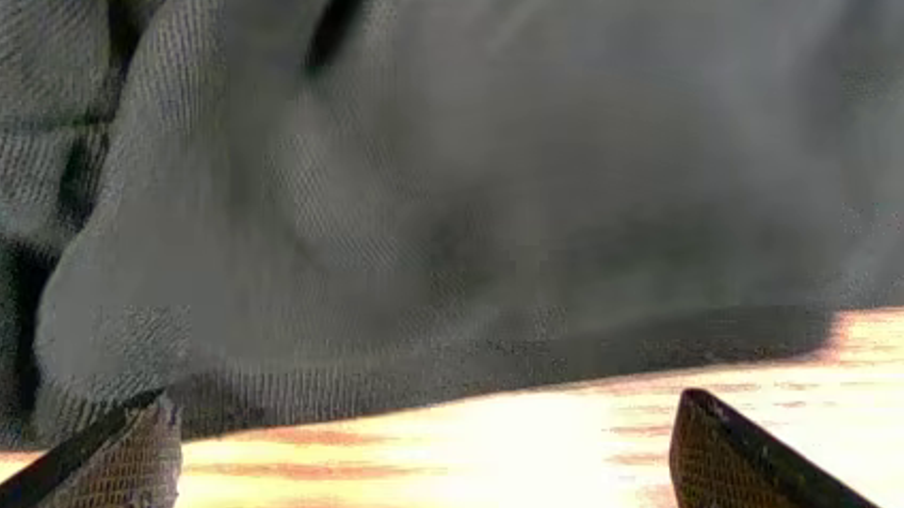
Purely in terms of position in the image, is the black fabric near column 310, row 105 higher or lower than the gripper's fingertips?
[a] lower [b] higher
[b]

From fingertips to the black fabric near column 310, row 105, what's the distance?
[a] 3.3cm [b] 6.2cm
[b]

